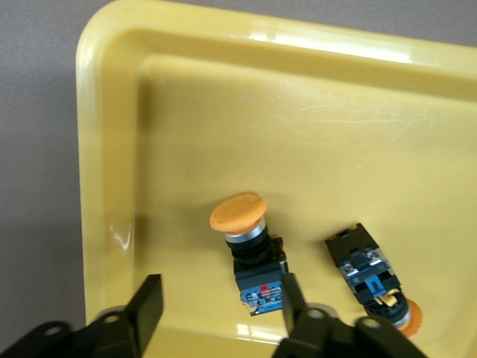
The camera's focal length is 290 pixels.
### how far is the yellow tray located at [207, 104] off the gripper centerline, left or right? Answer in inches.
Approximately 0.4 in left.

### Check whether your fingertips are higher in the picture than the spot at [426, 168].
No.

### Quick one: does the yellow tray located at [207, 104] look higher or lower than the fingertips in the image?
The yellow tray located at [207, 104] is higher in the image.

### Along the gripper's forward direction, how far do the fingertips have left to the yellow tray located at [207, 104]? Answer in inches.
That'd be 1.3 in.

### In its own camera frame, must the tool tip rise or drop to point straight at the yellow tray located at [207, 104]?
Up, toward the yellow tray located at [207, 104].

